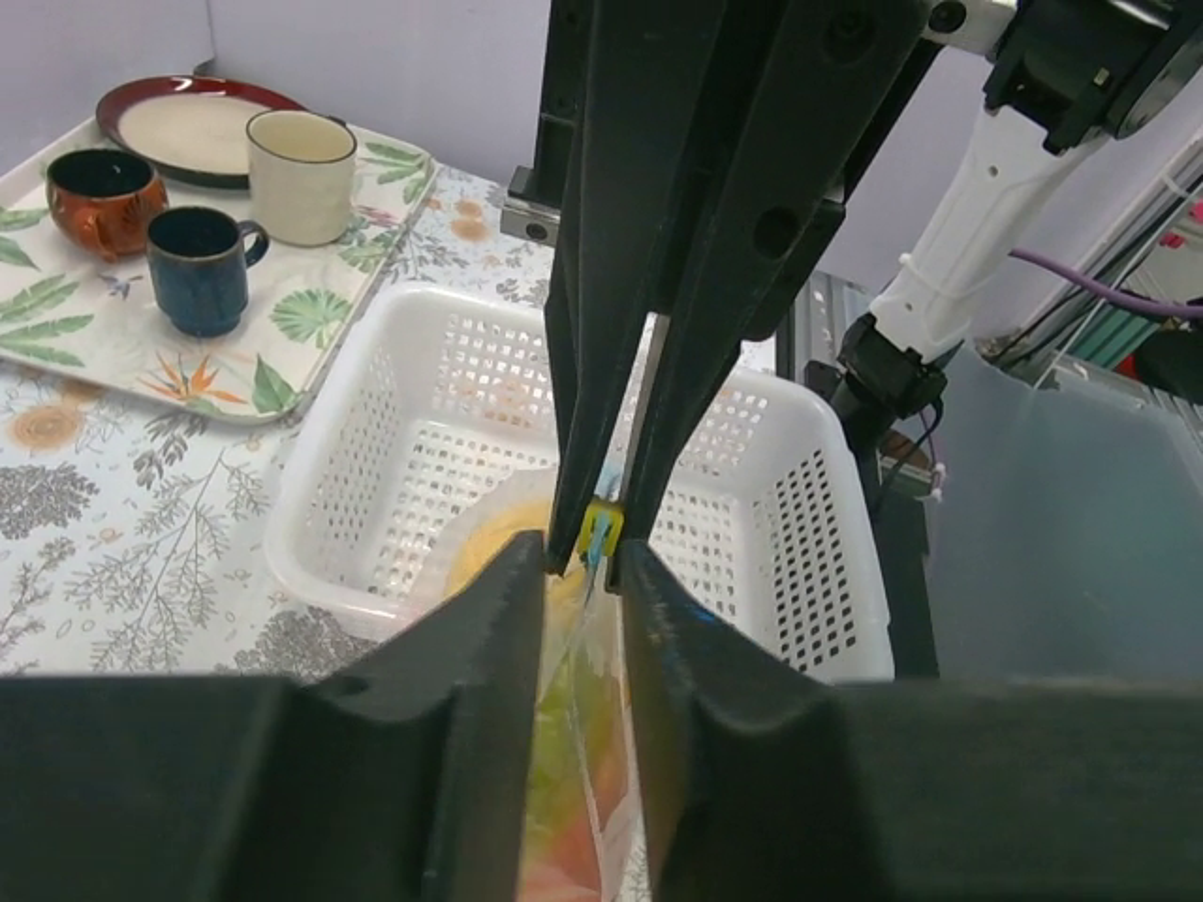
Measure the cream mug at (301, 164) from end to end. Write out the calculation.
Actual size ≈ 11.5 cm
Opposite edges: (301, 111), (301, 245)
Apparent size = 245 - 111 = 134 px
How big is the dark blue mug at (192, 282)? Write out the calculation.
Actual size ≈ 9.2 cm
Opposite edges: (178, 328), (217, 210)
Apparent size = √((217 - 178)² + (328 - 210)²) = 124 px
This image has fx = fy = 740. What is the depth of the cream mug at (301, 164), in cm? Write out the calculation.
Depth = focal length · actual size / apparent size = 740 · 11.5 / 134 = 63.5 cm
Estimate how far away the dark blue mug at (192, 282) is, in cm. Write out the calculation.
Depth = focal length · actual size / apparent size = 740 · 9.2 / 124 = 54.9 cm
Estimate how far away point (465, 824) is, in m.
0.056
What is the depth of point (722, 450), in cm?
60.3
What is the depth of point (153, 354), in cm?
54.0
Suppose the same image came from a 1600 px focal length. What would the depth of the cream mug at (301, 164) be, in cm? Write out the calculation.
Depth = focal length · actual size / apparent size = 1600 · 11.5 / 134 = 137.3 cm
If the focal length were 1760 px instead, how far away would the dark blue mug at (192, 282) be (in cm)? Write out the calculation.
Depth = focal length · actual size / apparent size = 1760 · 9.2 / 124 = 130.6 cm
